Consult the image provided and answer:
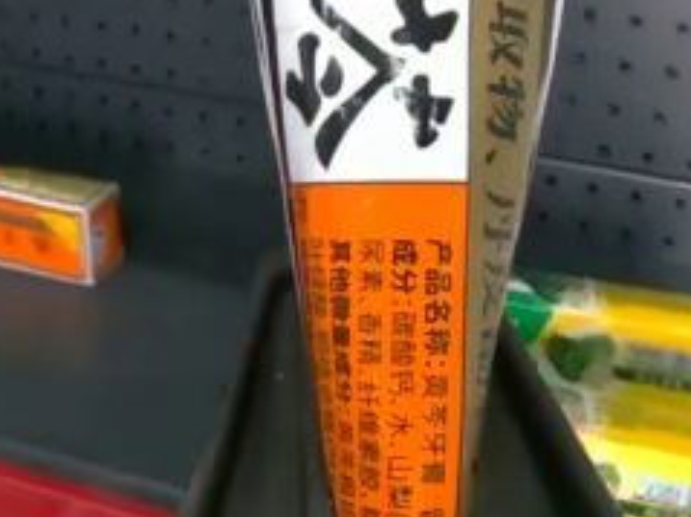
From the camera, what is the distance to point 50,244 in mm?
480

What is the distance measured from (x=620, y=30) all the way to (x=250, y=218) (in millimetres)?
226

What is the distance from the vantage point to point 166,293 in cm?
48.3

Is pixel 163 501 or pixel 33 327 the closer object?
pixel 163 501

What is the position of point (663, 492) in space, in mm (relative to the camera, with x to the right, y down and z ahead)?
(112, 83, 335)

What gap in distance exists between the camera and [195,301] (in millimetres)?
477

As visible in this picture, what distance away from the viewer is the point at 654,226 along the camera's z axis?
0.537m

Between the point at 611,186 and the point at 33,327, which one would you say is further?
the point at 611,186

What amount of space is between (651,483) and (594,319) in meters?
0.090

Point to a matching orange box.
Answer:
(377, 218)

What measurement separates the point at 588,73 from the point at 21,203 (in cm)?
30.3

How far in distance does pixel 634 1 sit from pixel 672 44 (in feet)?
0.097

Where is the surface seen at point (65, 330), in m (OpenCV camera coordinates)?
(-0.133, 0.035, 0.445)

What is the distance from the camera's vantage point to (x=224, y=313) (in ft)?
1.549

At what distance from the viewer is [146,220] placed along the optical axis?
0.545 meters

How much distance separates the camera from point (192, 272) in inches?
19.75

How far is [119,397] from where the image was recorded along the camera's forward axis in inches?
15.98
